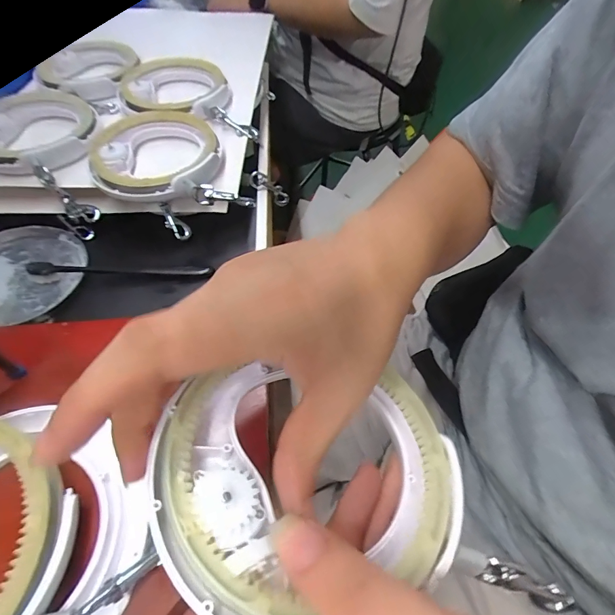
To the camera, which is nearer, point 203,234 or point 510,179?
point 510,179

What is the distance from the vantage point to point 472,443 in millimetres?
340

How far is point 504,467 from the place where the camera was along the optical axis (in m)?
0.31

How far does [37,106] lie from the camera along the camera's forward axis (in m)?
0.43

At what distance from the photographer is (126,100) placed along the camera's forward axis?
0.45m

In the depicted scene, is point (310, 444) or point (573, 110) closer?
point (310, 444)

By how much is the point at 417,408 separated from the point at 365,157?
1058 mm

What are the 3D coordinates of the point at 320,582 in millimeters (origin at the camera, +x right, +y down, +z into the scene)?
(4, 91, 128)

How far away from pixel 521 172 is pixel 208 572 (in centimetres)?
30.2

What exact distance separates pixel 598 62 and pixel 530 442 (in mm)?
252

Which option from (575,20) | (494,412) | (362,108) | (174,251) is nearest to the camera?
(575,20)

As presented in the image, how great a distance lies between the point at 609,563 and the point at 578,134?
0.28 m

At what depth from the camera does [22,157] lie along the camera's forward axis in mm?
380

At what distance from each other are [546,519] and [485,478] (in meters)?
0.07

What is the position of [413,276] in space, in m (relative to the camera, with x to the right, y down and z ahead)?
(0.054, -0.016, 0.197)

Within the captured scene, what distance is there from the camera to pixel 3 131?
0.43m

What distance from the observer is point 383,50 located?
32.74 inches

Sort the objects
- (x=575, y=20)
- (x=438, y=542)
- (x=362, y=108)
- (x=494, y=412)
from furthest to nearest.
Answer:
(x=362, y=108) → (x=494, y=412) → (x=575, y=20) → (x=438, y=542)

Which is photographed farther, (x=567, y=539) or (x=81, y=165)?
(x=81, y=165)

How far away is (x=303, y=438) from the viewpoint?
0.534 ft

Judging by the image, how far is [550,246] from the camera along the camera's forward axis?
10.03 inches

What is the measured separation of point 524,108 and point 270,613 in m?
0.31

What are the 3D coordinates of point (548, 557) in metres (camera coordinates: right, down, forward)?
(0.189, 0.196, 0.304)
